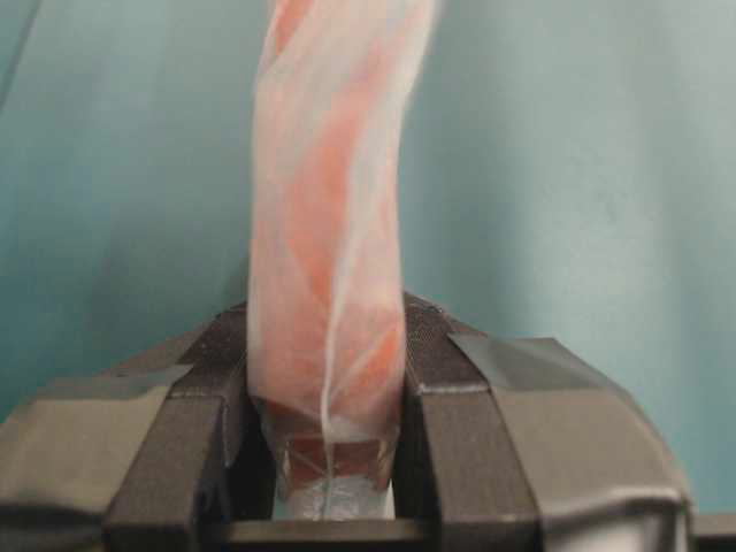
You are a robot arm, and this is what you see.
> How much distance separates the camera from the surface at [487, 498], in inches? Just the number.
3
> Point to the bag.
[329, 254]
> If I'm looking through this camera, how far away is the surface at [85, 515], in inches? Just the number.
3
